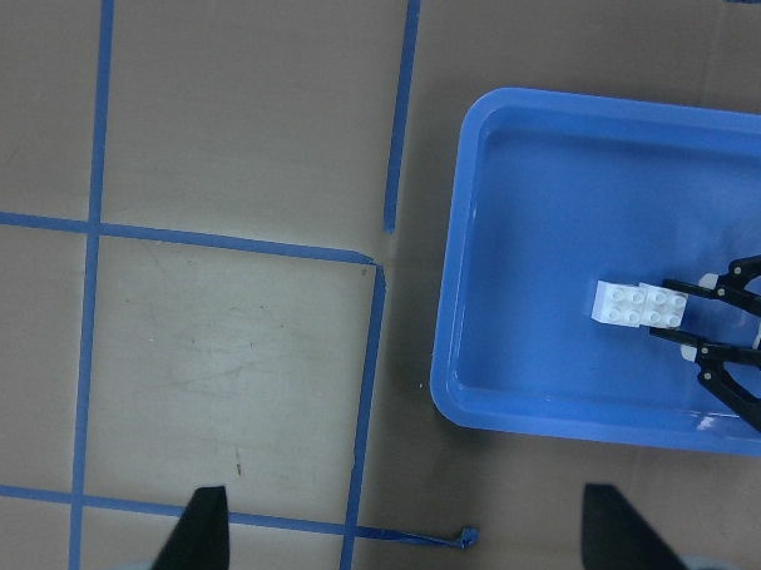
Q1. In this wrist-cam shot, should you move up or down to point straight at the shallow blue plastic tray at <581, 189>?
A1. up

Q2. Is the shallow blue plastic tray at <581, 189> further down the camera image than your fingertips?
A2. no

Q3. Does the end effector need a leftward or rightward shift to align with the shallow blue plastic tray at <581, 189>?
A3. right

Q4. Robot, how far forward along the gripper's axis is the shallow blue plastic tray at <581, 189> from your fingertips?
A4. ~32.4cm

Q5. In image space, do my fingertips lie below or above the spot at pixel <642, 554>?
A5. above

